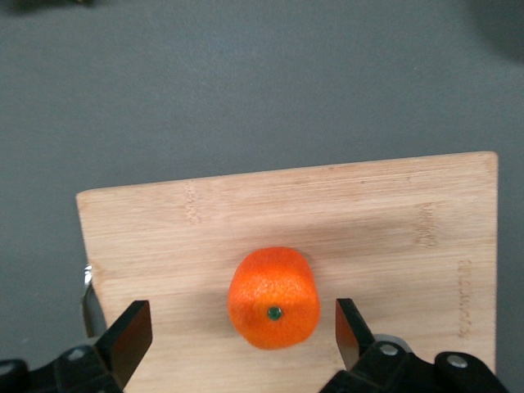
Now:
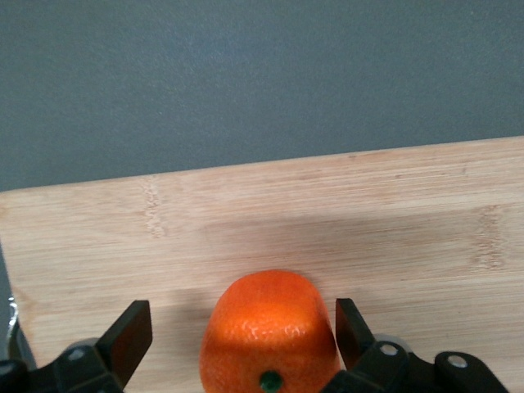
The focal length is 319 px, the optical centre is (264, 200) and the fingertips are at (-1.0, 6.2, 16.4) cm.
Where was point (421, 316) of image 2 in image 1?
[379, 281]
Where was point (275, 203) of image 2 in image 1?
[277, 200]
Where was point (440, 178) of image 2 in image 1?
[392, 183]
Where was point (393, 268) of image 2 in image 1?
[359, 247]
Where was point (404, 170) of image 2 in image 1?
[367, 178]
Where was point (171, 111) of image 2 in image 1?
[203, 134]
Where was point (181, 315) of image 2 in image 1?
[209, 280]
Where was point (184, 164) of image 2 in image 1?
[212, 172]
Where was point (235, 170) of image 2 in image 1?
[249, 177]
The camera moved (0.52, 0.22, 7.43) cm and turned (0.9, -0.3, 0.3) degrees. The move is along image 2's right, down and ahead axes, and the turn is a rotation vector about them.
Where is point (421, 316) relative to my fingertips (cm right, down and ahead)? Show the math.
Same point in image 1: (379, 281)
Lens distortion: small
With the camera's turn undone = (379, 281) rotated by (-0.9, 0.3, -0.3) degrees = (382, 286)
Shift in x = 382 − 421 = -39 px
Pixels from centre = 382 − 264 = 118 px
Depth = (focal length × move right − pixels from centre × move ahead) / shift = (319 × 0.52 − 118 × 7.43) / (-39) = (165.88 − 876.74) / (-39) = -710.86 / (-39) = 18.2 cm
Right of the camera ≈ 9.1 cm
Down from the camera ≈ 6.7 cm
From the fingertips = (right, down, depth) − fingertips = (9.1, 6.7, 18.2) − (-1.0, 6.2, 16.4) = (10.1, 0.5, 1.8) cm
Between the fingers? no
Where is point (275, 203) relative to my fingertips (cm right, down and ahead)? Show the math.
Same point in image 1: (277, 200)
Lens distortion: small
With the camera's turn undone = (277, 200) rotated by (-0.9, 0.3, -0.3) degrees = (279, 205)
Shift in x = 279 − 275 = 4 px, too small to triangulate
Depth by eye ≈ 17.3 cm
Right of the camera = (x − centre x) × depth / focal length = (275 − 264) × 17.3 / 319 = 0.6 cm
Down from the camera = (y − centre y) × depth / focal length = (203 − 200) × 17.3 / 319 = 0.2 cm
From the fingertips = (right, down, depth) − fingertips = (0.6, 0.2, 17.3) − (-1.0, 6.2, 16.4) = (1.6, -6.0, 0.9) cm
Between the fingers? no
